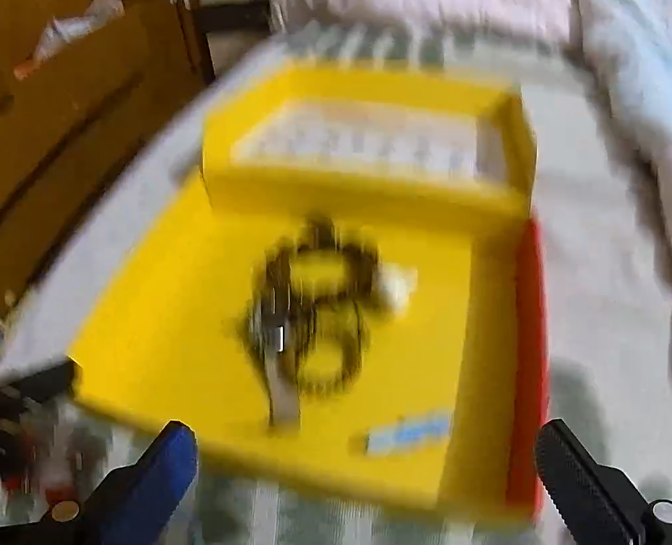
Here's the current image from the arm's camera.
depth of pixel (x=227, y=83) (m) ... 0.680
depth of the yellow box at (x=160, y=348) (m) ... 0.320
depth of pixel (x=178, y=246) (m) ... 0.386
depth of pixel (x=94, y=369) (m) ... 0.287
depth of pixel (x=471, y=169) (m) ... 0.379
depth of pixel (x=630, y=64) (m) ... 0.528
